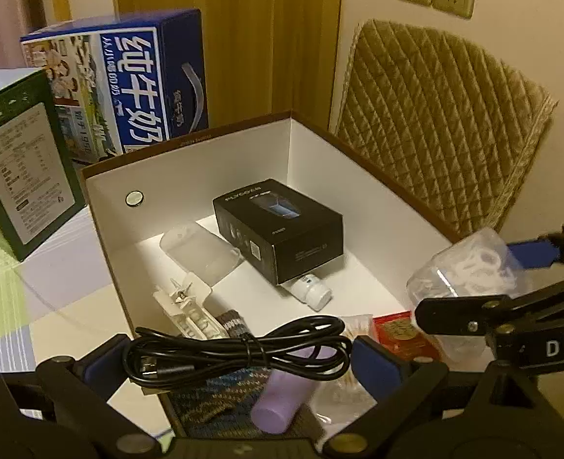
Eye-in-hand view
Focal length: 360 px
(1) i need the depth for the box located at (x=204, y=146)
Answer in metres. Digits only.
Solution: 0.366
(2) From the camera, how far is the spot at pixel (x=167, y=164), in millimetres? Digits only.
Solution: 353
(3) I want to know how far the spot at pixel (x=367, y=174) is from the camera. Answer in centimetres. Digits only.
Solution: 33.6
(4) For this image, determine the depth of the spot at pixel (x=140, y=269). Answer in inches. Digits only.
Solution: 14.3
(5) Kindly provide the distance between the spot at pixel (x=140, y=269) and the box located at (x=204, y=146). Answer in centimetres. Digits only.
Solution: 14.6
